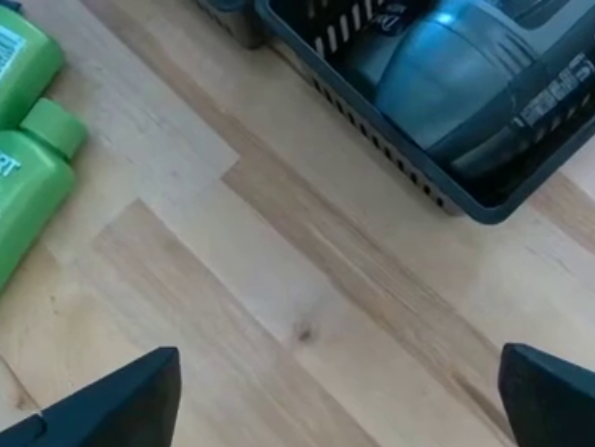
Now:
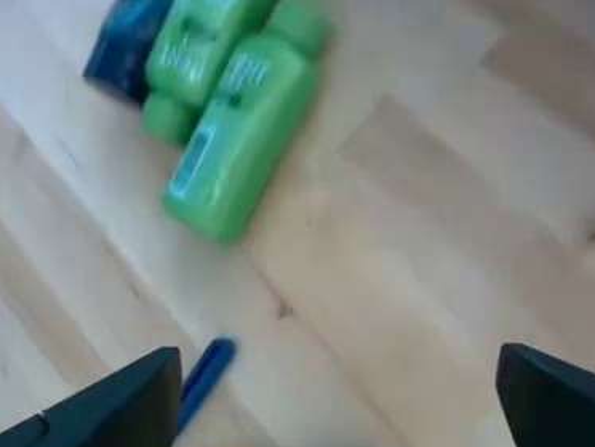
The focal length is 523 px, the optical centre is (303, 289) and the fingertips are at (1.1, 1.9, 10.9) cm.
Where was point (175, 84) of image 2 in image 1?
out of view
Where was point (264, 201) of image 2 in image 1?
[11, 289]
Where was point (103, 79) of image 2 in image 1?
out of view
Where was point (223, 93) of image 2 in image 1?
out of view
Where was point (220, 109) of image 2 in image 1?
out of view
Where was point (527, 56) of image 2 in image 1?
[257, 181]
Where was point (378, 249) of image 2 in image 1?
[122, 341]
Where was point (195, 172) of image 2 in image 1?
out of view
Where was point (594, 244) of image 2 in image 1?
[304, 342]
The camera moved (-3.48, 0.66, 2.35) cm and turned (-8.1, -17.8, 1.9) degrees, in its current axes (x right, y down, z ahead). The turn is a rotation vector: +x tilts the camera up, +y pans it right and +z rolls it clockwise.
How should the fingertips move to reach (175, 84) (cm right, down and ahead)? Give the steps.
In image 1: out of view, so can't triangulate
Depth by eye ≈ 21.3 cm
Right of the camera = (x - centre x) · depth / focal length = (175 - 303) · 21.3 / 523 = -5.2 cm
Down from the camera = (y - centre y) · depth / focal length = (84 - 289) · 21.3 / 523 = -8.3 cm
Offset = (right, down, depth) - fingertips = (-5.2, -8.3, 21.3) - (1.1, 1.9, 10.9) = (-6.3, -10.2, 10.4) cm
Between the fingers? no
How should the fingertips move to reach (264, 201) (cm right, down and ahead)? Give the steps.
In image 1: (11, 289)
Lens distortion: small
Without the rotation = (11, 289) rotated by (8.1, 17.8, -1.9) degrees = (195, 224)
Disparity in x = 195 - 264 = -69 px
Pixels from centre = 195 - 303 = -108 px
Depth = (focal length · move right - pixels from centre · move ahead) / disparity = (523 · (-3.48) - (-108) · 2.35) / (-69) = (-1820.04 - (-253.8)) / (-69) = -1566.24 / (-69) = 22.7 cm
Right of the camera = (x - centre x) · depth / focal length = (264 - 303) · 22.7 / 523 = -1.7 cm
Down from the camera = (y - centre y) · depth / focal length = (201 - 289) · 22.7 / 523 = -3.8 cm
Offset = (right, down, depth) - fingertips = (-1.7, -3.8, 22.7) - (1.1, 1.9, 10.9) = (-2.8, -5.7, 11.8) cm
Between the fingers? no
